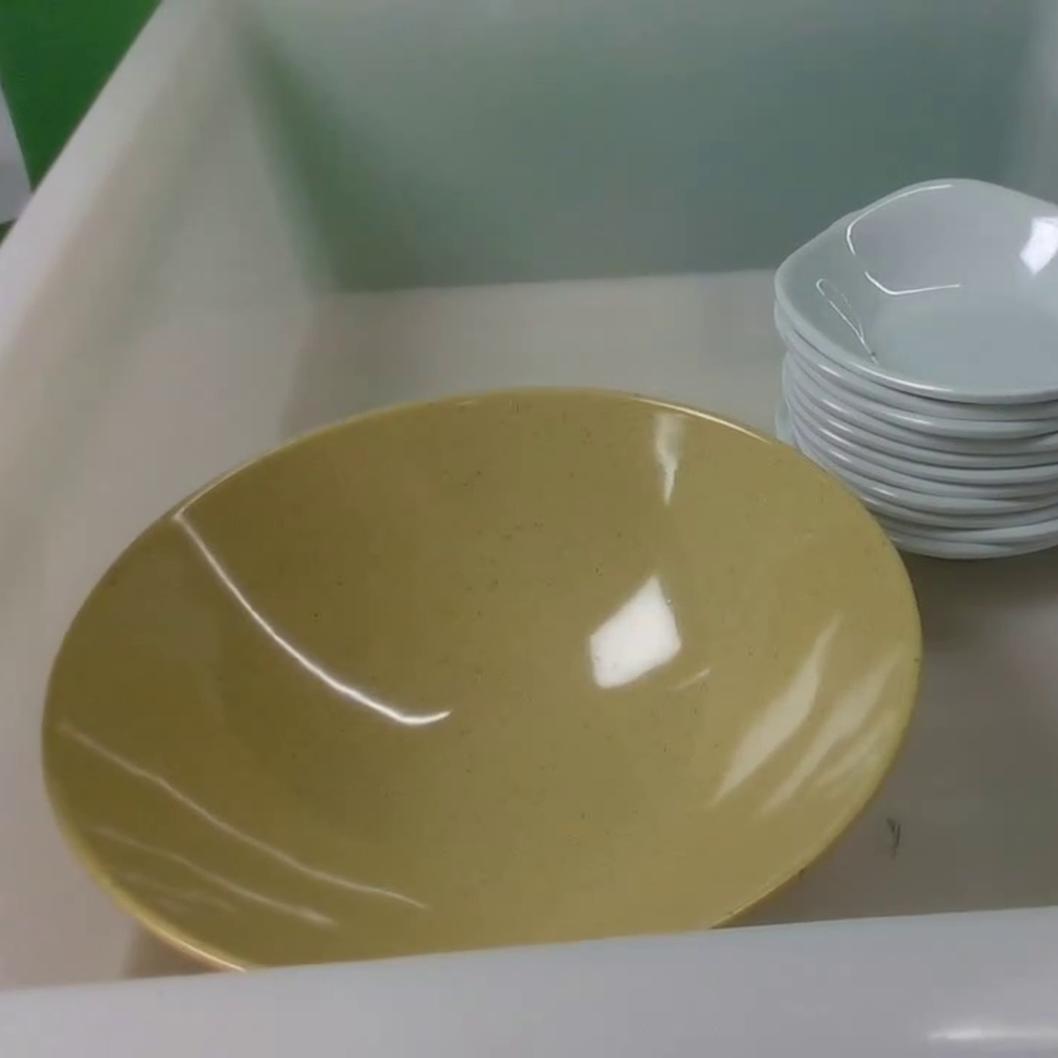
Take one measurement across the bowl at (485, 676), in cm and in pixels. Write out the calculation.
Actual size ≈ 21.2 cm
Edges: (44, 710), (919, 631)
Size in the image = √((919 - 44)² + (710 - 631)²) = 879 px
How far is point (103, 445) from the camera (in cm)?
38.7
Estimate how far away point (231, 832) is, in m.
0.341
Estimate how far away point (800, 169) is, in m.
0.625
